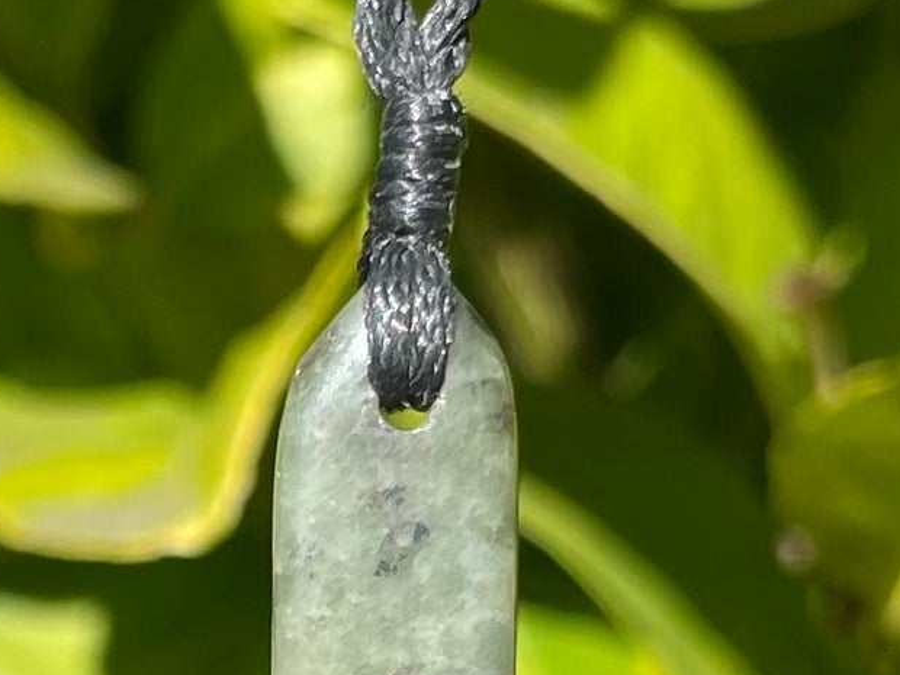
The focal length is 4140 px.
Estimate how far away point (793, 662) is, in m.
0.24
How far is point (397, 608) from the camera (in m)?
0.19
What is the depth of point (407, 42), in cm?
18.5
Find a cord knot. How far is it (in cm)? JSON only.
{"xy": [411, 247], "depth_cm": 18.6}
